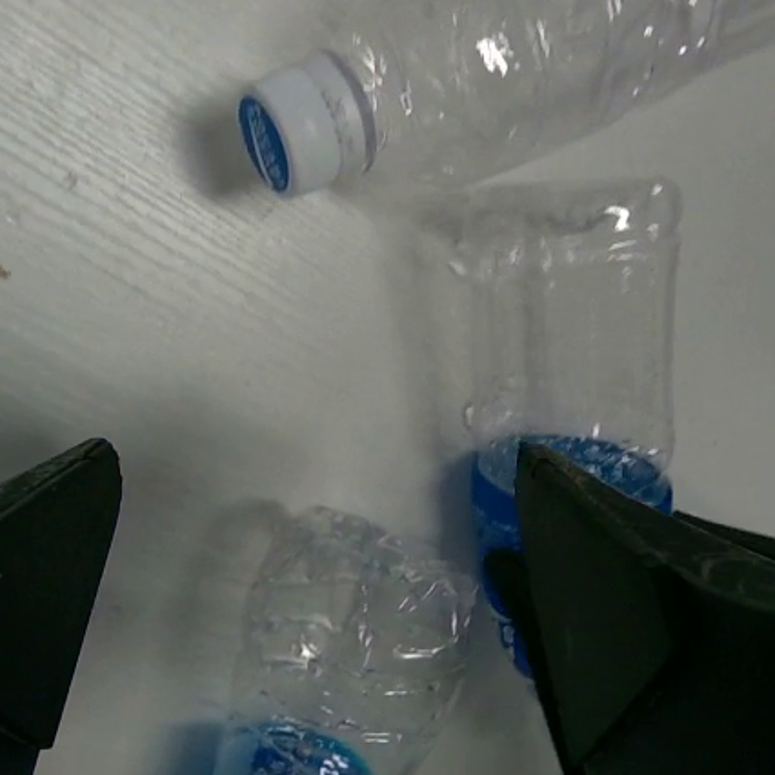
**Tell me the along-axis distance from the gripper's tips to the bottle near [484, 66]. Give it in inches.**
4.0 in

**Is my end effector aligned on the bottle near [484, 66] inside 1 in?**
no

